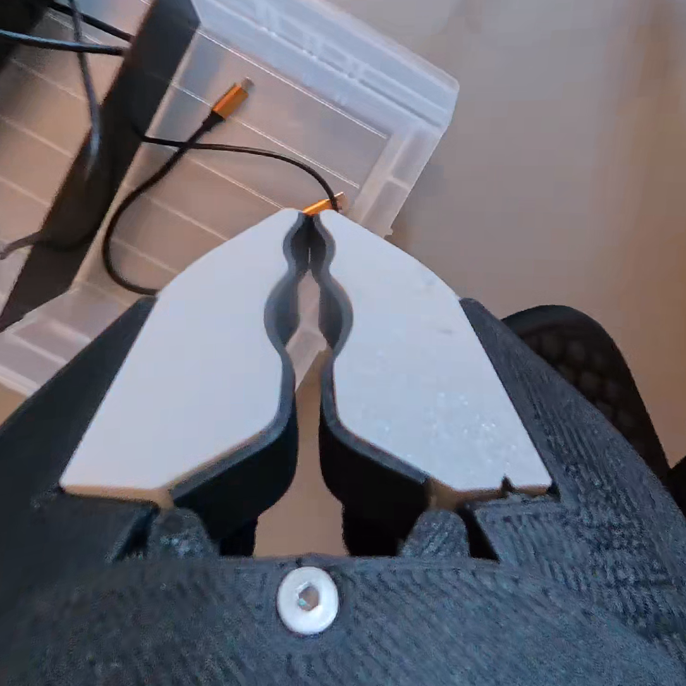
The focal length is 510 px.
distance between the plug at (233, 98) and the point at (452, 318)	24.6 centimetres
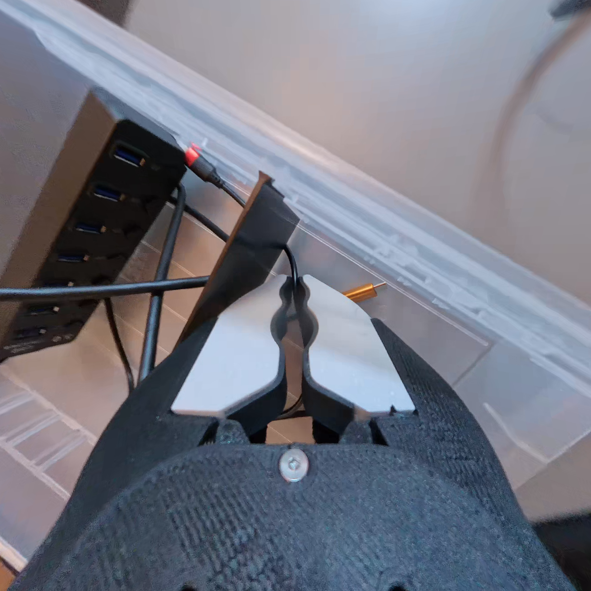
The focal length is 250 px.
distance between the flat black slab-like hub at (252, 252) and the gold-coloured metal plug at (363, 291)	7.4 centimetres
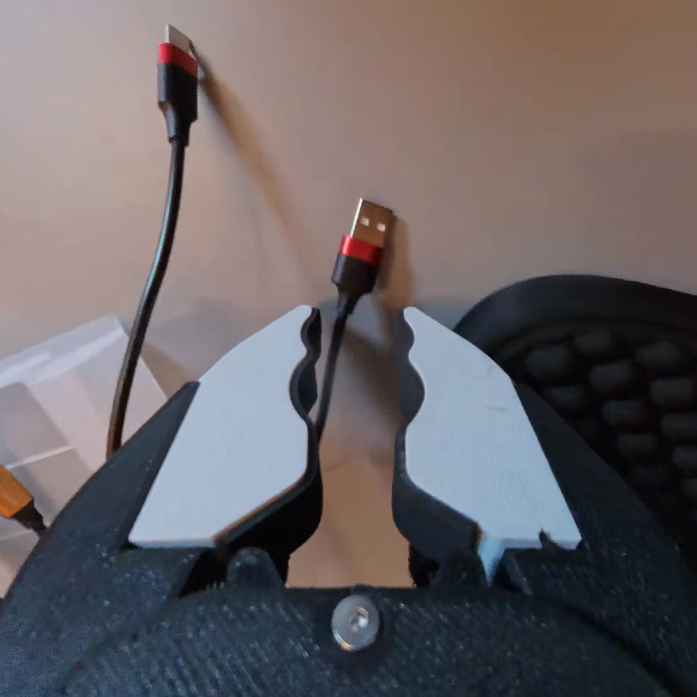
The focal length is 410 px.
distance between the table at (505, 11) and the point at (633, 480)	16.1 centimetres
